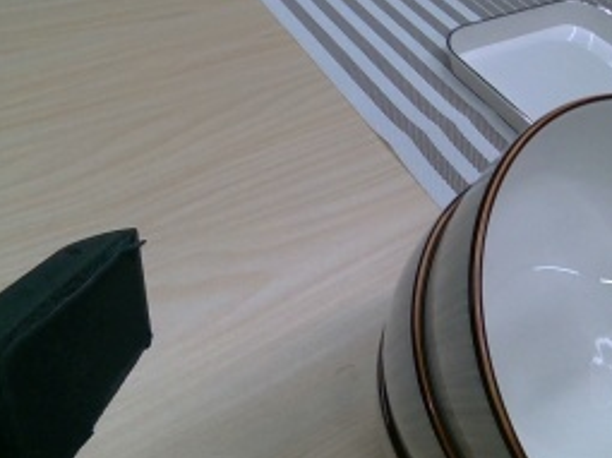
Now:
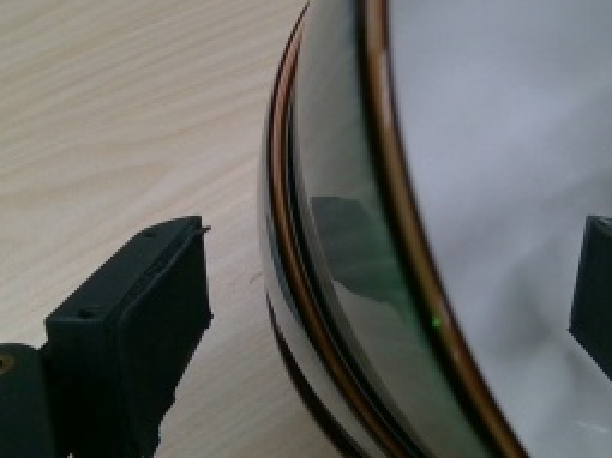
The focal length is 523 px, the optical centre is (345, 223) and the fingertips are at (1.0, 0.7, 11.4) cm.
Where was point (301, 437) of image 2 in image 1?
out of view
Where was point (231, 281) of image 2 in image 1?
[320, 373]
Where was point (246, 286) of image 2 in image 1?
[332, 376]
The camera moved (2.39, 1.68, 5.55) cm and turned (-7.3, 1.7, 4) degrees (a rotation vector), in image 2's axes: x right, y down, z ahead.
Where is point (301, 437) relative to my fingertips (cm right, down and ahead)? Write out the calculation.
Same point in image 1: out of view, so can't triangulate
Estimated depth ≈ 14.9 cm
Right of the camera = (x - centre x) × depth / focal length = (301 - 345) × 14.9 / 523 = -1.3 cm
Down from the camera = (y - centre y) × depth / focal length = (437 - 223) × 14.9 / 523 = 6.1 cm
Offset = (right, down, depth) - fingertips = (-1.3, 6.1, 14.9) - (1.0, 0.7, 11.4) = (-2.3, 5.4, 3.5) cm
If I closed now, would that point be between the fingertips? no
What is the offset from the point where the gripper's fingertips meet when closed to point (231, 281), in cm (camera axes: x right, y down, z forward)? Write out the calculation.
Same point in image 1: (320, 373)
Lens distortion: small
Corrected for the turn = (320, 373) rotated by (7.3, -1.7, -4) degrees = (313, 305)
Disparity in x = 313 - 231 = 82 px
Pixels from centre = 313 - 345 = -32 px
Depth = (focal length × move right - pixels from centre × move ahead) / disparity = (523 × 2.39 - (-32) × 5.55) / 82 = (1249.97 - (-177.6)) / 82 = 1427.57 / 82 = 17.4 cm
Right of the camera = (x - centre x) × depth / focal length = (231 - 345) × 17.4 / 523 = -3.8 cm
Down from the camera = (y - centre y) × depth / focal length = (281 - 223) × 17.4 / 523 = 1.9 cm
Offset = (right, down, depth) - fingertips = (-3.8, 1.9, 17.4) - (1.0, 0.7, 11.4) = (-4.8, 1.2, 6.0) cm
If I closed now, would that point be between the fingertips? no
